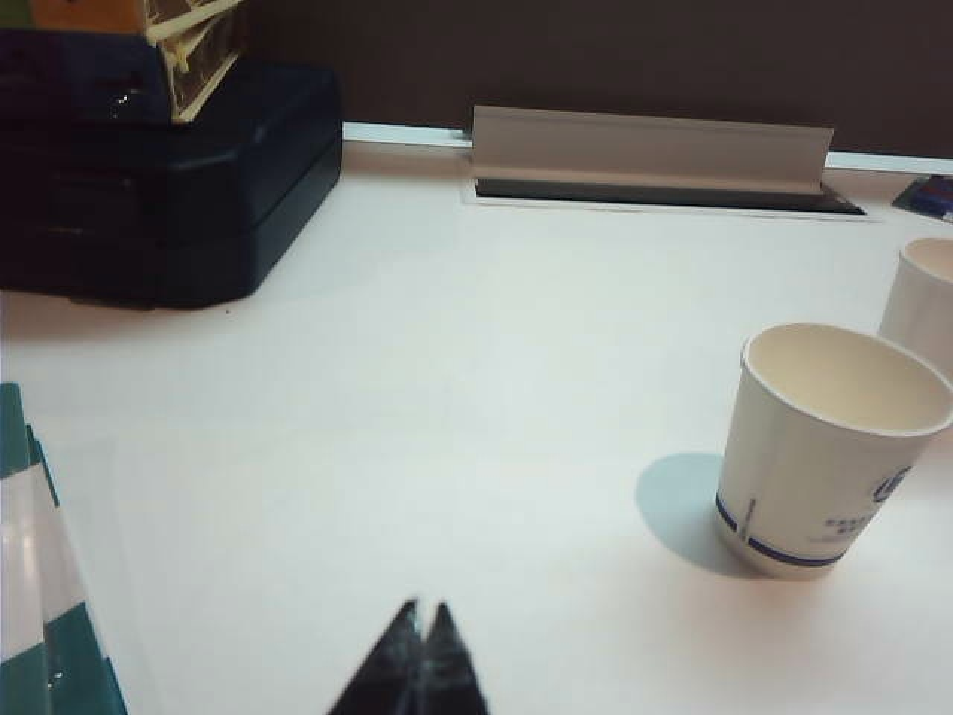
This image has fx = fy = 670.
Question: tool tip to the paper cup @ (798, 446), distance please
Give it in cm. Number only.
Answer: 18.4

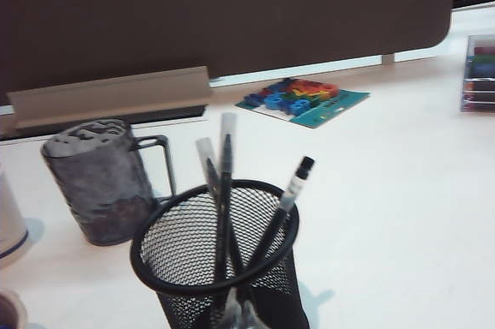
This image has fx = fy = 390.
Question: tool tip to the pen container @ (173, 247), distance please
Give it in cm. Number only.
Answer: 15.4

